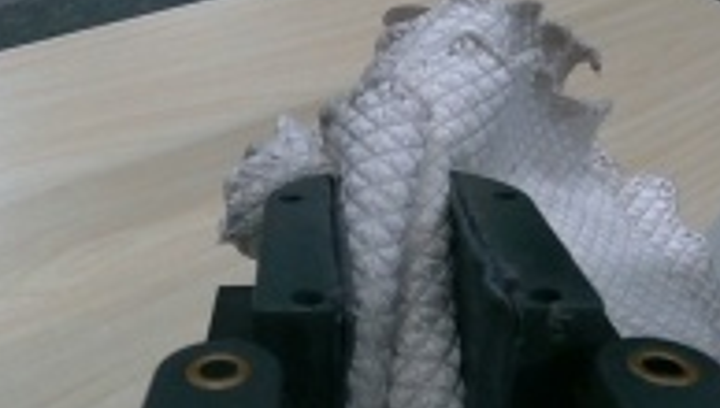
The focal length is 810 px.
- how far the spot at pixel (x=38, y=90) from the bunched white cloth at (x=476, y=139)
Use millimeters.
- 372 mm.
- Quick one: how much further out is the spot at pixel (x=139, y=328) than the bunched white cloth at (x=476, y=139), in millimeters?
- 217 mm.
- Can you tell how far the spot at pixel (x=436, y=298) is from the camera, in millimeters?
- 91 mm.
- Give the depth of the spot at pixel (x=38, y=90) relative to the camera. Use millimeters.
- 428 mm.
